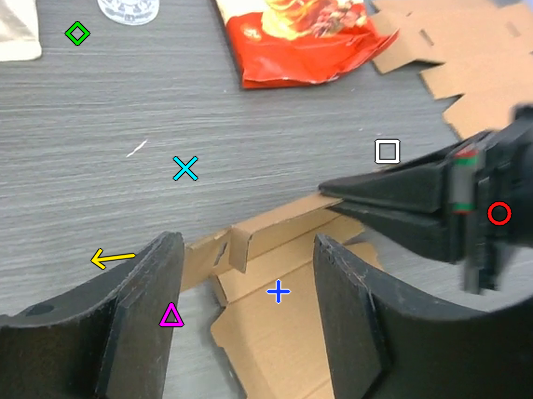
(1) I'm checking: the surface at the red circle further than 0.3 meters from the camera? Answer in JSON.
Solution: {"value": false}
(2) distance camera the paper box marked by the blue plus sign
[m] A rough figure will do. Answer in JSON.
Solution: {"value_m": 0.30}
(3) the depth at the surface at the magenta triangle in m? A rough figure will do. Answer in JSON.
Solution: {"value_m": 0.13}
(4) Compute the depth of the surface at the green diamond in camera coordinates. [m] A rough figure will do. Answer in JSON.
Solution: {"value_m": 0.36}
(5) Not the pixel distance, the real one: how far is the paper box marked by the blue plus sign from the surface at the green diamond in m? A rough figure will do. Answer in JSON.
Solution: {"value_m": 0.32}
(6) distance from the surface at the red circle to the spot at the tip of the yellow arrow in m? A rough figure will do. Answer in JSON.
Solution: {"value_m": 0.26}
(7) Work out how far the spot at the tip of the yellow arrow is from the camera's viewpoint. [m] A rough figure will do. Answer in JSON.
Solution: {"value_m": 0.27}
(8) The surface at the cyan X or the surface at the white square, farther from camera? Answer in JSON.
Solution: {"value": "surface at the white square"}
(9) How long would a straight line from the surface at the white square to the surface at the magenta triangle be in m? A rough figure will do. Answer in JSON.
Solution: {"value_m": 0.33}
